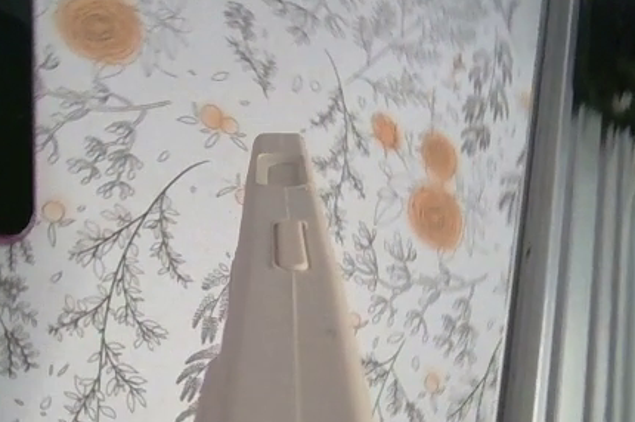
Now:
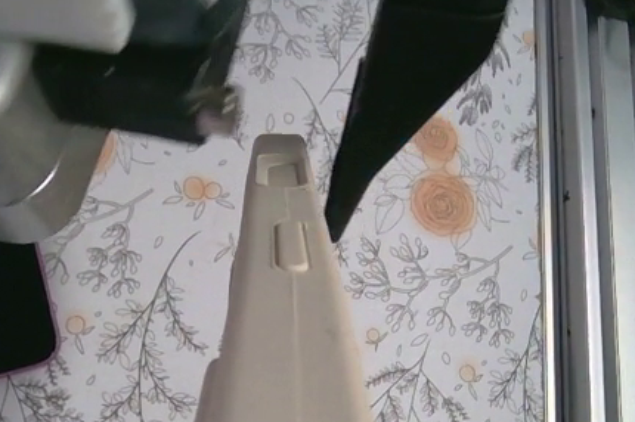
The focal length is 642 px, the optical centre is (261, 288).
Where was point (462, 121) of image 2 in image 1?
[463, 149]
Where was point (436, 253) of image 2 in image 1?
[423, 259]
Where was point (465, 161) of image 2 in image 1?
[460, 186]
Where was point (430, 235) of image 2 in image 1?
[420, 241]
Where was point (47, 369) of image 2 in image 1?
[8, 250]
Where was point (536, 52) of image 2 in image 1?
[530, 114]
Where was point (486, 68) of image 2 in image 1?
[489, 111]
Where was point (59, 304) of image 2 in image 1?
[41, 183]
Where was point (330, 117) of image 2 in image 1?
[352, 100]
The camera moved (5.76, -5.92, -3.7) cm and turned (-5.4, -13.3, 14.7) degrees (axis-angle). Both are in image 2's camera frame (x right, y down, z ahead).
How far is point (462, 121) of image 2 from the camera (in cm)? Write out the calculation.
Same point in image 1: (463, 149)
Lens distortion: small
With the camera's turn undone = (463, 149) rotated by (5.4, 13.3, -14.7) degrees = (593, -8)
Disparity in x = 593 - 462 = 131 px
Pixels from centre = 593 - 261 = 332 px
Depth = (focal length * move right - pixels from centre * move ahead) / disparity = (642 * 5.76 - 332 * (-3.7)) / 131 = (3697.92 - (-1228.4)) / 131 = 4926.32 / 131 = 37.6 cm
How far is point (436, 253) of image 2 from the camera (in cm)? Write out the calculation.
Same point in image 1: (423, 259)
Lens distortion: small
With the camera's turn undone = (423, 259) rotated by (5.4, 13.3, -14.7) degrees = (573, 128)
Disparity in x = 573 - 436 = 137 px
Pixels from centre = 573 - 261 = 312 px
Depth = (focal length * move right - pixels from centre * move ahead) / disparity = (642 * 5.76 - 312 * (-3.7)) / 137 = (3697.92 - (-1154.4)) / 137 = 4852.32 / 137 = 35.4 cm
